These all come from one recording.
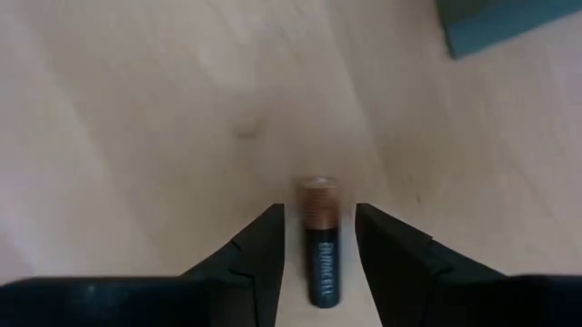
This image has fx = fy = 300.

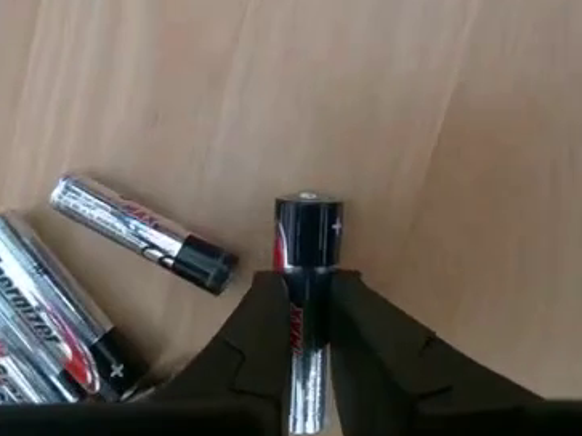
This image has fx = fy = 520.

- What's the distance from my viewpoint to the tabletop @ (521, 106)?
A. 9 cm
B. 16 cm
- A
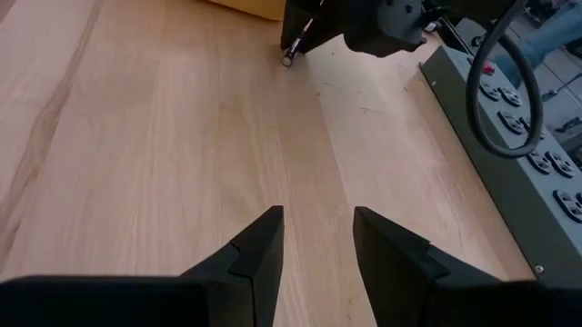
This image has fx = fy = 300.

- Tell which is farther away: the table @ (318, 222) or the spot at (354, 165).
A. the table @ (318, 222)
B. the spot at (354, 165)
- B
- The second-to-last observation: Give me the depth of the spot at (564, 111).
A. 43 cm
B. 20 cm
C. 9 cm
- C
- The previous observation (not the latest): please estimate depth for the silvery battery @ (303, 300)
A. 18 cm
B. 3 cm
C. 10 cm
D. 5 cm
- C
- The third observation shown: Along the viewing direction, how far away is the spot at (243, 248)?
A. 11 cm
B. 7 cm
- B
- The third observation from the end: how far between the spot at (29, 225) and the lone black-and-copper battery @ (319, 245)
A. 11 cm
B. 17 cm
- A
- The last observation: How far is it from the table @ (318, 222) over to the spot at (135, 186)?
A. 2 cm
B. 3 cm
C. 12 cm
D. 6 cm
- C
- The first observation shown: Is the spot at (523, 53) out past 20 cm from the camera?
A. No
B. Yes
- A
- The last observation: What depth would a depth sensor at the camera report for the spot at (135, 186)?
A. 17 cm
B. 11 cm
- A
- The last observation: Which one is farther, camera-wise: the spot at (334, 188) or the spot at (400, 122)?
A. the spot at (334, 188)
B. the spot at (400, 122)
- B
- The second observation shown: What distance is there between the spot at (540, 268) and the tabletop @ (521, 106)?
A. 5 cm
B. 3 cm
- B
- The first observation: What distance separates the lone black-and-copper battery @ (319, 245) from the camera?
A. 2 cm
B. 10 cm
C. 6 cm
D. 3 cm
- B
